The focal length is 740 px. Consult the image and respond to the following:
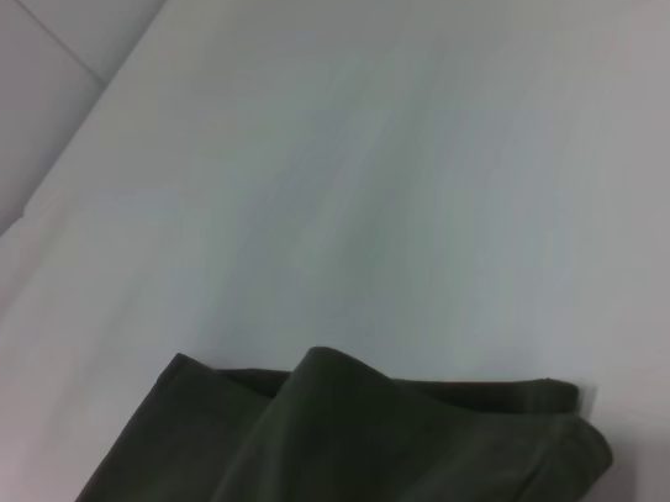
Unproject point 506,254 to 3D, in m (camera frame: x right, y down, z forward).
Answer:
(0.072, 0.002, 0.317)

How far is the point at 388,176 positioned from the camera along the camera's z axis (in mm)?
414

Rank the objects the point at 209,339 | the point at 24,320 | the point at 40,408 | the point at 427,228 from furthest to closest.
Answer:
the point at 24,320, the point at 40,408, the point at 209,339, the point at 427,228

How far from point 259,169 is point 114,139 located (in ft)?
1.107

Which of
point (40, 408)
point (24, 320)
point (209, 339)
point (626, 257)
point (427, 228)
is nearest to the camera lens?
point (626, 257)

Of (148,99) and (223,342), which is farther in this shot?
(148,99)

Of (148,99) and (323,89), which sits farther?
(148,99)

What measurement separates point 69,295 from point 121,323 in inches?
4.62

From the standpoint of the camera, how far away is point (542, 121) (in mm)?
359

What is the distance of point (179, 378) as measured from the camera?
411mm

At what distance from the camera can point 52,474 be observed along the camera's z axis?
43.8 centimetres

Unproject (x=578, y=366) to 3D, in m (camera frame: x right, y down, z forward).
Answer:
(0.084, 0.040, 0.260)

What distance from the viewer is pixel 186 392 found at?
1.302ft

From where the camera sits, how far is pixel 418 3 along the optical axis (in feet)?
1.745

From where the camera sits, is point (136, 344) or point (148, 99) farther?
point (148, 99)

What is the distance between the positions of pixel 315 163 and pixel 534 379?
0.811 feet

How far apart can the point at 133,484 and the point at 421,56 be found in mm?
305

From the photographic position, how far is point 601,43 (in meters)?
0.369

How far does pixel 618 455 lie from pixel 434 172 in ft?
0.623

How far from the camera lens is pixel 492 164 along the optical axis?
36.2 cm

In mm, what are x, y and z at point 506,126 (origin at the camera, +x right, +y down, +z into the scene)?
(85, -62, 374)

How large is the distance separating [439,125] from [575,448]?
227 millimetres

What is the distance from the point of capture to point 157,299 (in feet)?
1.631
